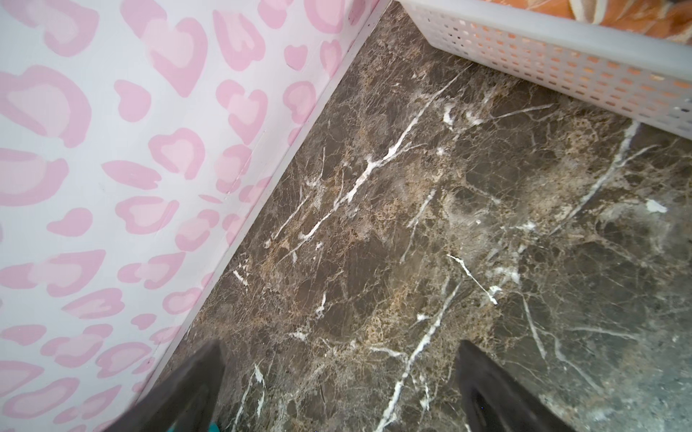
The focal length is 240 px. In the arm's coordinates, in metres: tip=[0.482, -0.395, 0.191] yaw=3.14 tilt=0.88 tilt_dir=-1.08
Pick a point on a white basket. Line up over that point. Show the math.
White basket: at (623, 71)
Where the gripper would land: (422, 315)
Error right in the picture: about 0.150 m
Error up in the picture: about 0.145 m
Picture right, in the arm's axes = (cos(yaw), sin(yaw)) = (cos(3.14), sin(3.14)) = (-1.000, 0.002)
Picture up, in the arm's axes = (-sin(yaw), cos(yaw)) = (-0.002, -1.000)
Move = error right * picture right + error up * picture up = 0.150 * (-1.000, 0.002) + 0.145 * (-0.002, -1.000) = (-0.150, -0.145) m
New position = tip + move = (0.482, -0.395) + (-0.150, -0.145) = (0.332, -0.540) m
Length of the move = sqrt((-0.150)^2 + (-0.145)^2) = 0.209 m
Lined up before the move (within 0.02 m)? 0.209 >= 0.02, so no
